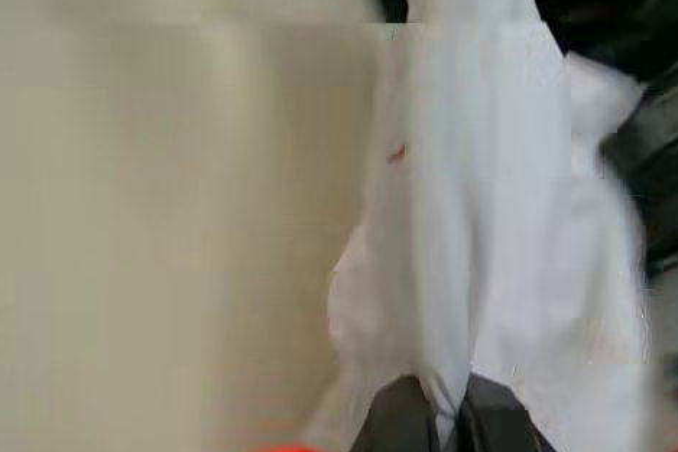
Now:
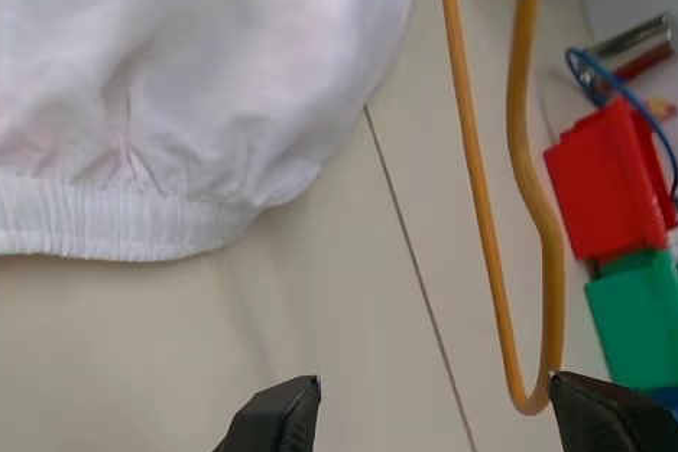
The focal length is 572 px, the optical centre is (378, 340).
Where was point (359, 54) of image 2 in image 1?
hidden
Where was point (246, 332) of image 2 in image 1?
out of view
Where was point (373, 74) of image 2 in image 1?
hidden
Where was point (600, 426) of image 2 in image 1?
on the gripper
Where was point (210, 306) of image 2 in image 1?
out of view
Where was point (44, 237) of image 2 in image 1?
out of view
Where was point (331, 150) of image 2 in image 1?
out of view
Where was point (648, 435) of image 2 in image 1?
on the gripper
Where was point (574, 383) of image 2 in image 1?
on the gripper
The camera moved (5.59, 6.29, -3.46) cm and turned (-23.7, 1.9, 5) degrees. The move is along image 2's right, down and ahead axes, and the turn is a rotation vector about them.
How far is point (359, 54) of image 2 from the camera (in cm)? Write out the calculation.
Same point in image 1: hidden, so can't triangulate
Estimated depth: about 29.1 cm
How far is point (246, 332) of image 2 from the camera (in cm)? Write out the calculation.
Same point in image 1: out of view, so can't triangulate
Estimated depth: about 25.2 cm
